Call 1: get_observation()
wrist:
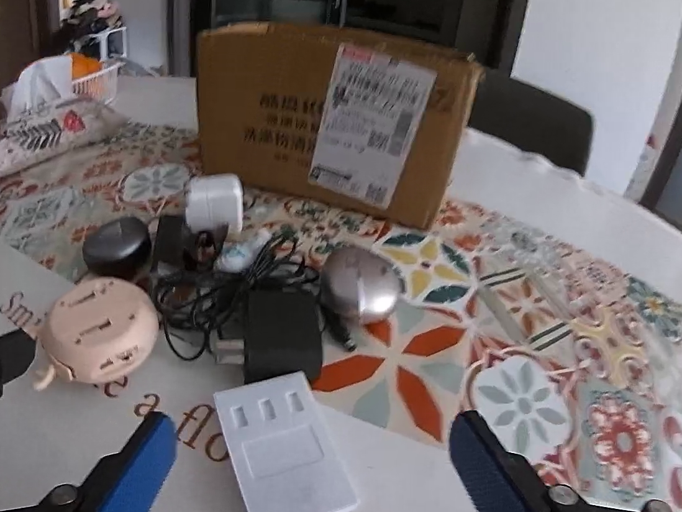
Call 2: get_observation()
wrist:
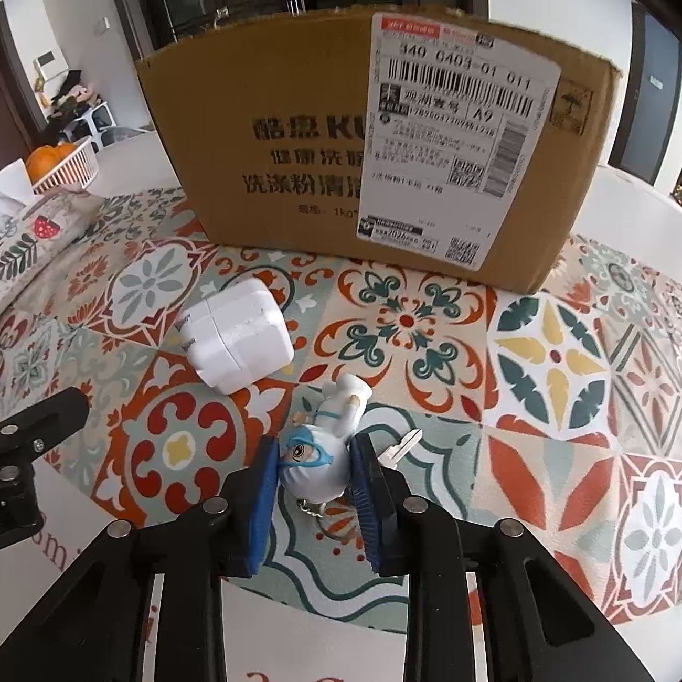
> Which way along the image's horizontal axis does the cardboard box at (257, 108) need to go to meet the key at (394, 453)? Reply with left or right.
right
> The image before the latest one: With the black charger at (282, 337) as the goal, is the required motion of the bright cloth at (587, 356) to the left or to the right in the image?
left
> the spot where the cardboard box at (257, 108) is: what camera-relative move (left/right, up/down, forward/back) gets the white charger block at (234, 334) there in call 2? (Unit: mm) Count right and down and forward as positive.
[5, -110, -9]
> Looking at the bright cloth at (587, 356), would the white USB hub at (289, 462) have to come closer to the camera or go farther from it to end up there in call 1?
farther
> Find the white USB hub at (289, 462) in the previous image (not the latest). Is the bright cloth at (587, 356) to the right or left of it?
right
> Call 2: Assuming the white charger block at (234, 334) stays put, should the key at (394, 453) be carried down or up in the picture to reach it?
up
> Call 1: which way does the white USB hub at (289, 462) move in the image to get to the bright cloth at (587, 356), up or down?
up
